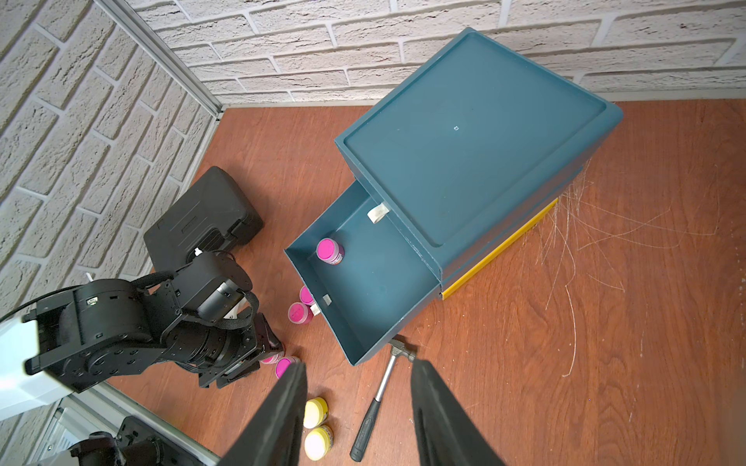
(1) Does the hammer lie on the left-hand or right-hand side of the gripper?
Solution: Right.
(2) How far forward until the jaws are level with the hammer?
Solution: That'd be 21.8cm.
